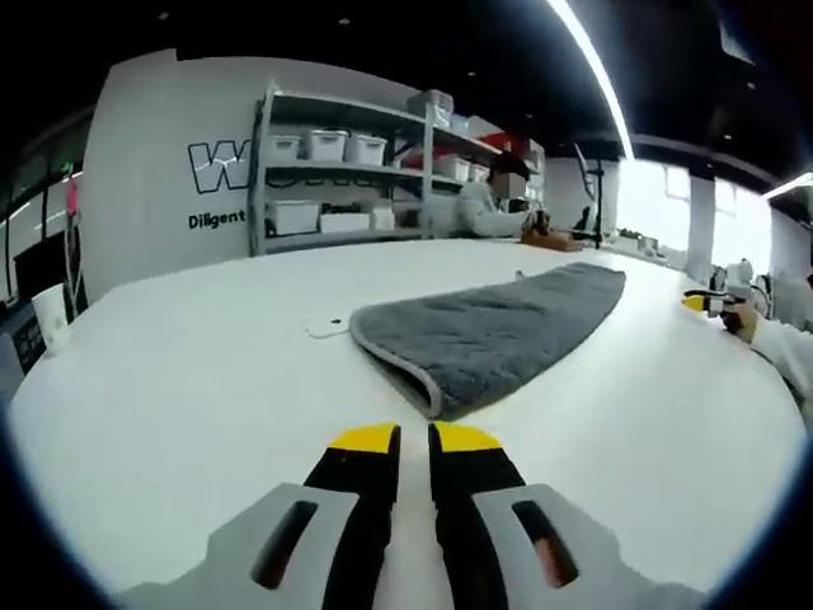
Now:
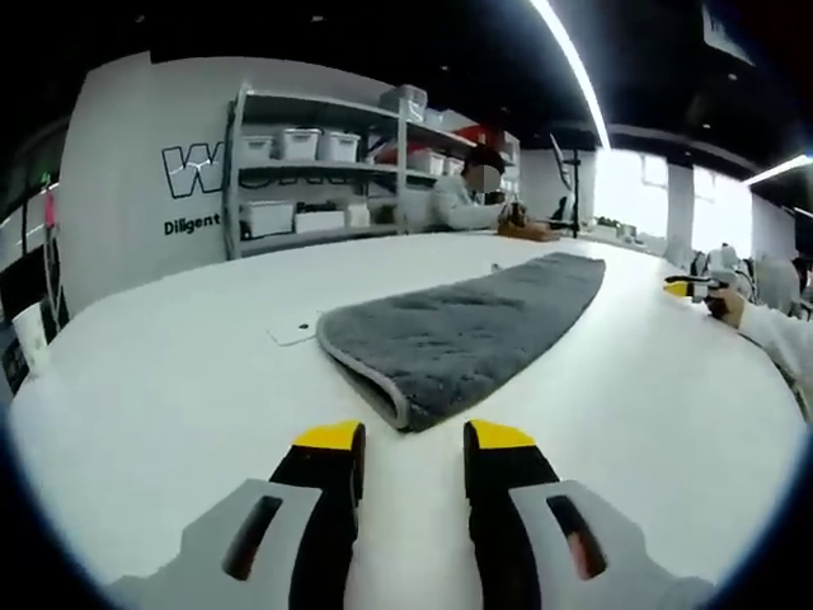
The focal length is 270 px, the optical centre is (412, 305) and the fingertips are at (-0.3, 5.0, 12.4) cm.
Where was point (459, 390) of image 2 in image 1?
[488, 384]
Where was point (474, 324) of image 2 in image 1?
[500, 326]
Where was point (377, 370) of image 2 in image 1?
[413, 362]
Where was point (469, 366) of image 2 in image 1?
[496, 363]
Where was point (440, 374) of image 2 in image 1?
[470, 369]
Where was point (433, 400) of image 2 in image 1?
[464, 392]
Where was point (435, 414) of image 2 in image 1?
[465, 405]
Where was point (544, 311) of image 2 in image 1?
[566, 318]
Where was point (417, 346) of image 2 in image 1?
[448, 343]
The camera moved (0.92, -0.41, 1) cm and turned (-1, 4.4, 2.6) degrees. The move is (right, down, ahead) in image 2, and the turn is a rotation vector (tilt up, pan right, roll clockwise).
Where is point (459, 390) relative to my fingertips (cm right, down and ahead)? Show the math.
Match in image 1: (488, 384)
Lens distortion: too large to triangulate
Depth ~ 14.7 cm
Right of the camera ~ 2.7 cm
Down from the camera ~ 4.8 cm
From the fingertips = (right, down, depth) - fingertips = (2.7, 4.8, 14.7) - (-0.3, 5.0, 12.4) = (3.0, -0.2, 2.3) cm
If I closed now, would that point be between the fingertips? no
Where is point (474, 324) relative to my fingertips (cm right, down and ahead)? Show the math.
Match in image 1: (500, 326)
Lens distortion: small
With the camera's turn undone = (500, 326) rotated by (1, -4.4, -2.6) degrees = (478, 317)
Parallax in y = 317 - 324 = -7 px, too small to triangulate
Depth ~ 23.3 cm
Right of the camera ~ 5.5 cm
Down from the camera ~ 1.7 cm
From the fingertips = (right, down, depth) - fingertips = (5.5, 1.7, 23.3) - (-0.3, 5.0, 12.4) = (5.8, -3.3, 10.9) cm
If I closed now, would that point be between the fingertips? no
